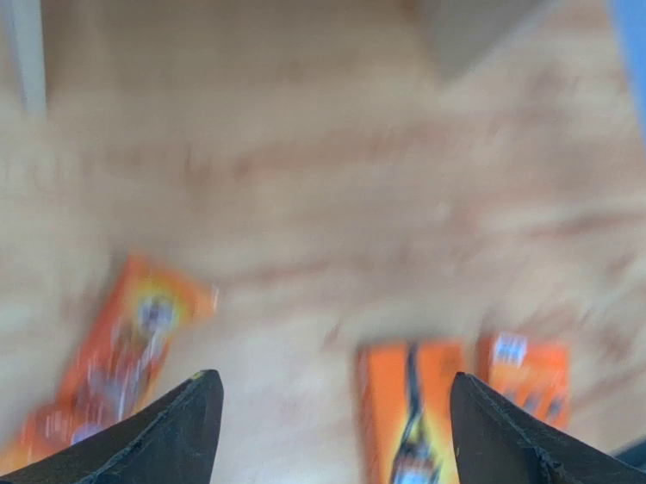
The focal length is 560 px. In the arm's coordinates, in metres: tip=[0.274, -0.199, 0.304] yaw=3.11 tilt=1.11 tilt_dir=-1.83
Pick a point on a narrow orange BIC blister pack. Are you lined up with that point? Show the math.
Narrow orange BIC blister pack: pixel (405, 369)
Going straight down, the gripper lands at: (167, 406)
Offset right in the image ≈ 0.187 m
Offset up in the image ≈ 0.035 m
Image right, in the arm's axes = (cos(yaw), sin(yaw)) = (cos(3.11), sin(3.11)) = (-1.000, 0.032)
Image up, in the arm's axes = (-sin(yaw), cos(yaw)) = (-0.032, -1.000)
Move = offset right × image right + offset up × image up = 0.187 × (-1.000, 0.032) + 0.035 × (-0.032, -1.000) = (-0.188, -0.029) m
New position = tip + move = (0.274, -0.199) + (-0.188, -0.029) = (0.086, -0.228) m
Distance to move = √((-0.188)² + (-0.029)²) = 0.190 m
Lined up (within 0.02 m)? 0.190 ≥ 0.02, so no
